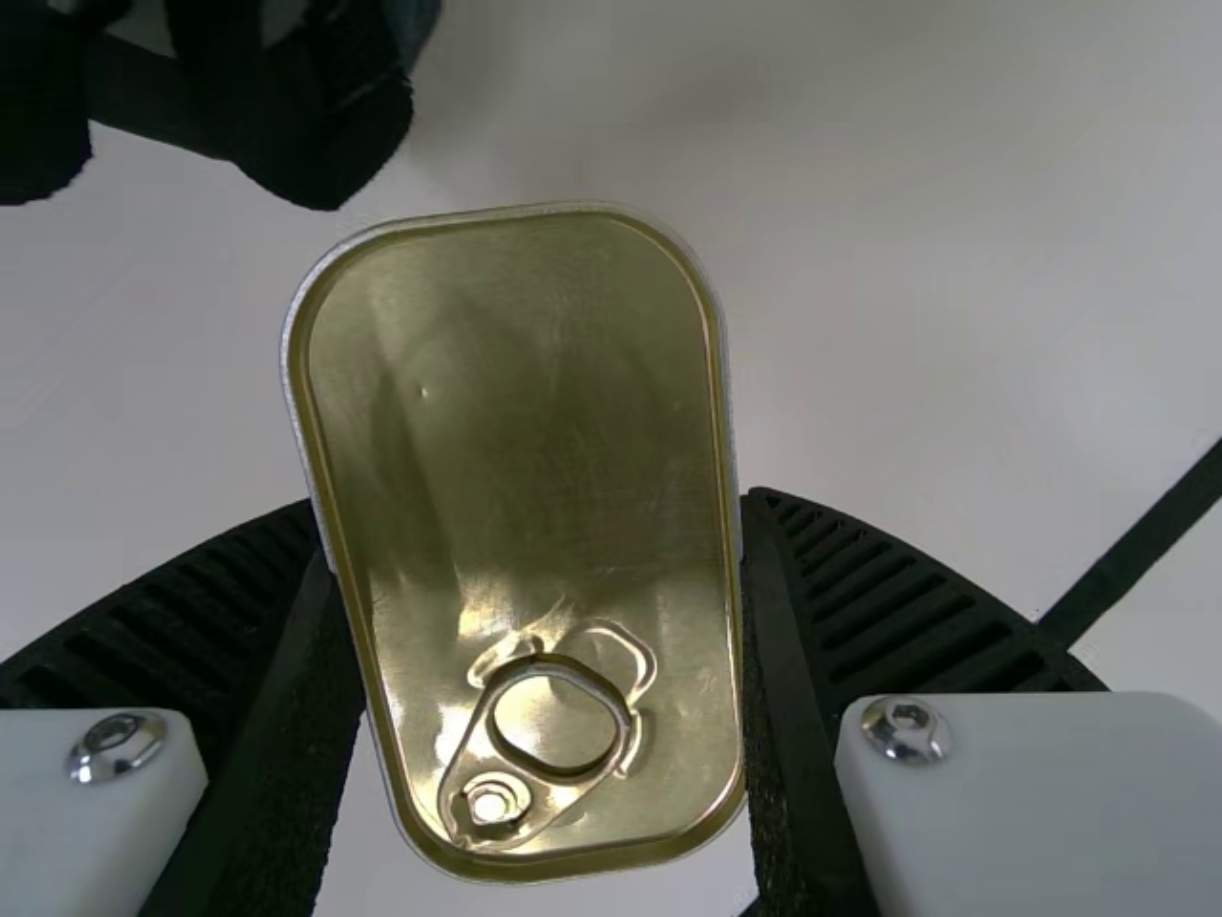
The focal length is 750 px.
how long is the tin
Roughly is fine. Reply in plain English.
Answer: It's 4 in long.
I'm wondering whether the tin is less wide than 4 in.
Answer: yes
